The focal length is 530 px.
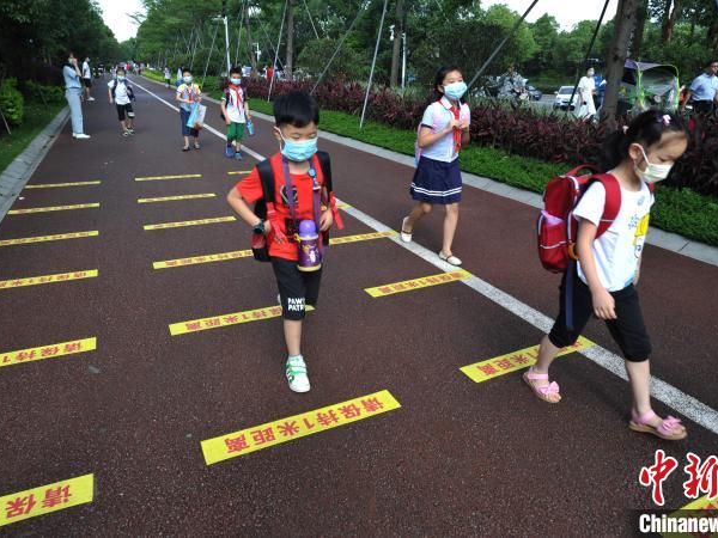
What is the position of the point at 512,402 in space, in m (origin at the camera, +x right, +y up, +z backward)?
(0.93, -0.80, -3.14)

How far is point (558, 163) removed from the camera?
938cm

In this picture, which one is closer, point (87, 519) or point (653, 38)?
point (87, 519)

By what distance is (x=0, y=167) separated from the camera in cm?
968

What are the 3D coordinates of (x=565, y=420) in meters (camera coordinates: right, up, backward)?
(1.19, -0.87, -2.98)

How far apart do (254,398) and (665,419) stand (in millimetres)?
2351

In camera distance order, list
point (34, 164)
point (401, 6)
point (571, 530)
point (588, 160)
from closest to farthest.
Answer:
point (571, 530) < point (588, 160) < point (34, 164) < point (401, 6)

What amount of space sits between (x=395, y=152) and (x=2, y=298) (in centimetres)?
914

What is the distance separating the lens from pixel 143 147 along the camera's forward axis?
1322 centimetres

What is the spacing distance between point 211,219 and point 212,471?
4.92 metres

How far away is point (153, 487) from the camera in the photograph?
2504 mm

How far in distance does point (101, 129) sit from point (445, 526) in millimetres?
17775

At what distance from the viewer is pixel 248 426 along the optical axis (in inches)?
116

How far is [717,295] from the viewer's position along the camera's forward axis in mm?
4731

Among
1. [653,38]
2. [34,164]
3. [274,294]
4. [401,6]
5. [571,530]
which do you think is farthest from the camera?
[653,38]

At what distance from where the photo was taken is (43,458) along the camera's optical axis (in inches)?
106

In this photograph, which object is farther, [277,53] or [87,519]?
[277,53]

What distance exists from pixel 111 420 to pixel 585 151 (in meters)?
8.56

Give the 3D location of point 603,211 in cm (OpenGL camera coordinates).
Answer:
(115, 27, -243)

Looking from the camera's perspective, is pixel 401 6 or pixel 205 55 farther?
pixel 205 55

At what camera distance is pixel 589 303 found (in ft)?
8.90

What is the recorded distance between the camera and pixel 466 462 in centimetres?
265

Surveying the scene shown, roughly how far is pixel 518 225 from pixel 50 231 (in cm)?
584
